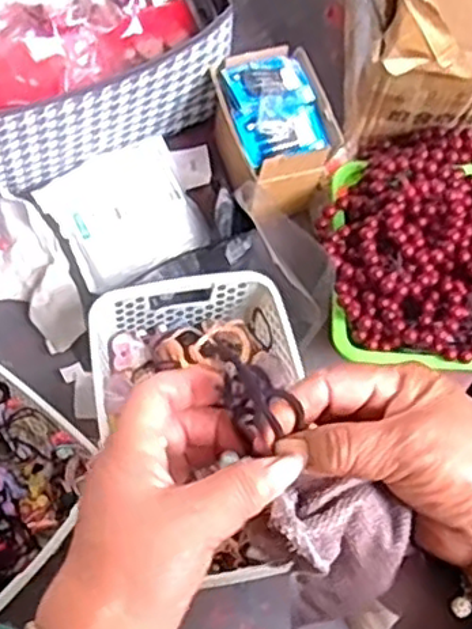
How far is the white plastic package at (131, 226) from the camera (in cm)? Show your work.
Edges: (45, 216), (170, 151)
Actual span: about 16.1 cm
Span in pixels = sqrt((170 - 45)^2 + (216 - 151)^2) = 141 px
Focal length: about 800 px
Distance = focal length * actual span / span in pixels = 800 * 16.1 / 141 = 91.3 cm
